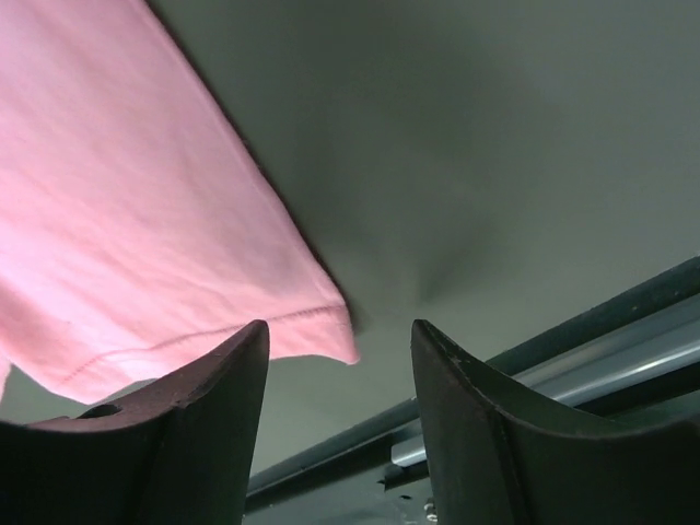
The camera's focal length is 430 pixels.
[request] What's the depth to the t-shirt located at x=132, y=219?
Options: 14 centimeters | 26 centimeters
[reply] 14 centimeters
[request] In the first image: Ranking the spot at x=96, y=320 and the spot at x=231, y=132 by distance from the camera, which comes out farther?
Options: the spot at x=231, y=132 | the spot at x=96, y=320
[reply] the spot at x=96, y=320
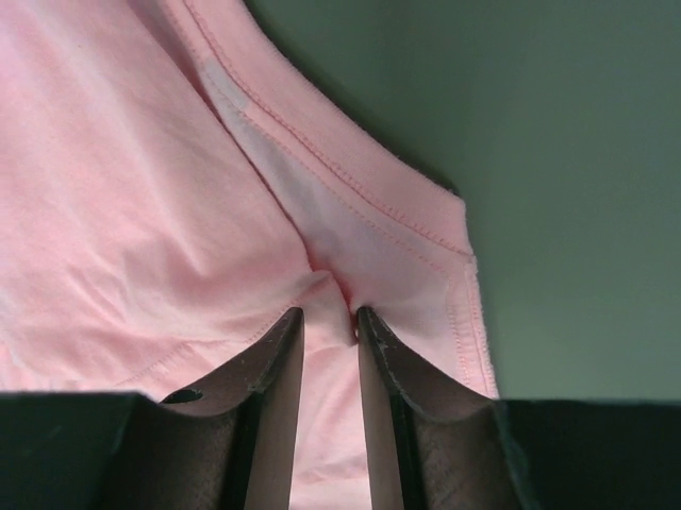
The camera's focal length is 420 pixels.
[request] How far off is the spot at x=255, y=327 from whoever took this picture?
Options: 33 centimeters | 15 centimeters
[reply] 15 centimeters
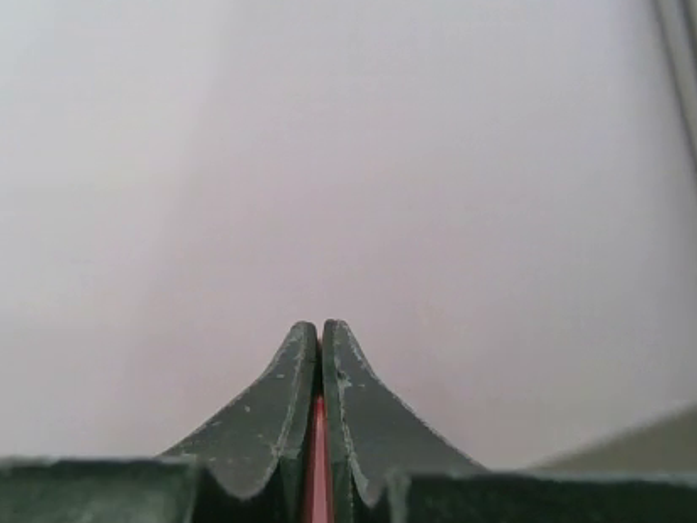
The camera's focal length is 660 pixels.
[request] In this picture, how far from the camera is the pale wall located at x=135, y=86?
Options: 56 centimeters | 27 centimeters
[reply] 56 centimeters
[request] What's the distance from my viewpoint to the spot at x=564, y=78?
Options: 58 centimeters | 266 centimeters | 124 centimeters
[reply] 58 centimeters
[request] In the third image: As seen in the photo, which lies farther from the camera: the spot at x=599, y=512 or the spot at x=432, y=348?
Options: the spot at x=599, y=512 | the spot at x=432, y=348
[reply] the spot at x=432, y=348
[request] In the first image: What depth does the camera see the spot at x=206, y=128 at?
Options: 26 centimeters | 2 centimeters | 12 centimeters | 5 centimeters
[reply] 12 centimeters
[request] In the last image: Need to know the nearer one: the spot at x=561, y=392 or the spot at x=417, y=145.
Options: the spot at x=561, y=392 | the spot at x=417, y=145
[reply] the spot at x=417, y=145
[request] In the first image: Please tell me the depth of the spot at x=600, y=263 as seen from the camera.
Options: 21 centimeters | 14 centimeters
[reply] 14 centimeters
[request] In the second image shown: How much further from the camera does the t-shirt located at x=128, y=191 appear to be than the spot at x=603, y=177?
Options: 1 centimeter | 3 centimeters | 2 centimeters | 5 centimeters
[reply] 3 centimeters
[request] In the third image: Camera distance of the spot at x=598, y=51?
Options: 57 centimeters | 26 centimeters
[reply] 57 centimeters
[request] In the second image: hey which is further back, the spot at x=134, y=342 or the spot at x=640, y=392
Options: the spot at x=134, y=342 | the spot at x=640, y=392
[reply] the spot at x=134, y=342
